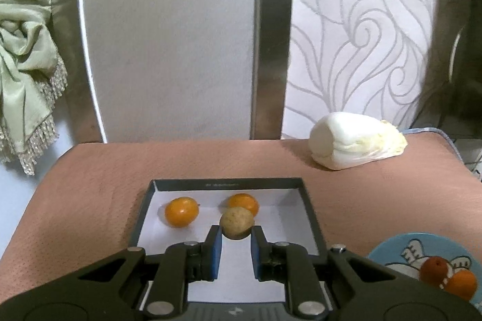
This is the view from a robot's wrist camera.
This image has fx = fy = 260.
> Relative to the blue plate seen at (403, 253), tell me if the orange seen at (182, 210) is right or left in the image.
left
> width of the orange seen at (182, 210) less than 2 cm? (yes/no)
no
